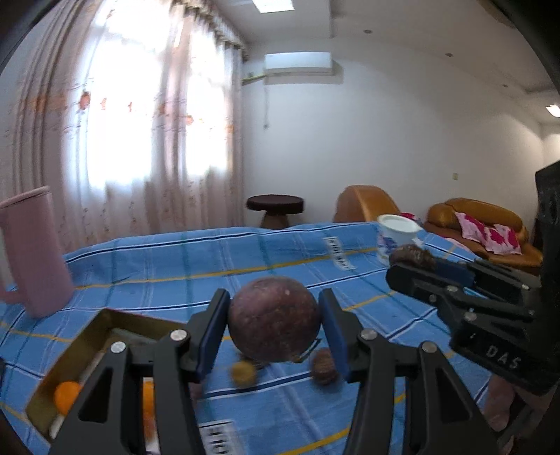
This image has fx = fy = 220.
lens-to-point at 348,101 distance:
2.05 metres
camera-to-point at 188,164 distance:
1.55 metres
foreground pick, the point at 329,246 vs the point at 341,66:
The point at 329,246
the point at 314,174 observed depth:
2.44 metres
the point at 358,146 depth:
2.21 metres
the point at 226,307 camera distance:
0.11 metres
